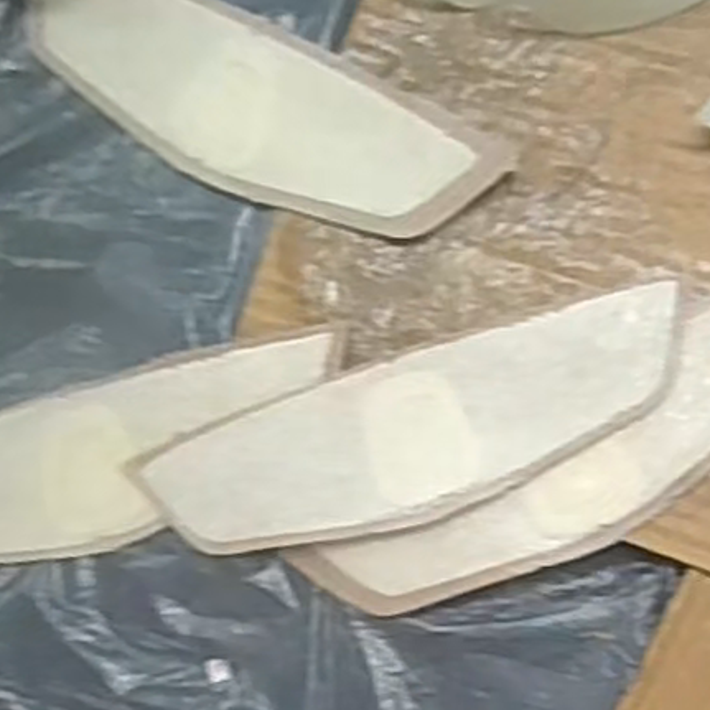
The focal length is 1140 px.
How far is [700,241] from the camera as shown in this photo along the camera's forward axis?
0.35 metres

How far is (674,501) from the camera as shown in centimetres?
33.0

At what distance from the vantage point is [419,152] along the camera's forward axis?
14.22 inches

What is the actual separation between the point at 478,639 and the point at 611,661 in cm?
4.1

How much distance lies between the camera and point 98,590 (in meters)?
0.37

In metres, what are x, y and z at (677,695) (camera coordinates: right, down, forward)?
(0.095, 0.100, 0.320)

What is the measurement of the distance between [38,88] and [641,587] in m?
0.26

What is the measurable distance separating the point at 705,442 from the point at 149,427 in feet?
0.57

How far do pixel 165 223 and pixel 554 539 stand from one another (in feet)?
0.54

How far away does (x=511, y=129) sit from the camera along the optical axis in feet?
1.20

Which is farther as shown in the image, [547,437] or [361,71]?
[361,71]

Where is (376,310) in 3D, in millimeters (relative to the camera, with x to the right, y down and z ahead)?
(7, -13, 365)

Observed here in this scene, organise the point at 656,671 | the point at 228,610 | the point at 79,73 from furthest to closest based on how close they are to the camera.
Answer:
the point at 79,73, the point at 228,610, the point at 656,671

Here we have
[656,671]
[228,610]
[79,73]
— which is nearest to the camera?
[656,671]

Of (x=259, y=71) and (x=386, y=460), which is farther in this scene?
(x=259, y=71)

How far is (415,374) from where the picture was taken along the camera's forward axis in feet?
1.15

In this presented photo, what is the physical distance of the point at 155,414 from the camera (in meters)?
0.37

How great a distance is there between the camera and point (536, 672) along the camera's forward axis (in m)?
0.34

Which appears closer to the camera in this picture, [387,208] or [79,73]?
[387,208]

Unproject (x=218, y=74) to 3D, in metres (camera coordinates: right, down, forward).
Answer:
(-0.043, -0.089, 0.389)

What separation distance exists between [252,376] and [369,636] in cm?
9.0

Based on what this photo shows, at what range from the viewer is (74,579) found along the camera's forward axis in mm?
372

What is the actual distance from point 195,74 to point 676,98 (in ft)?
0.51
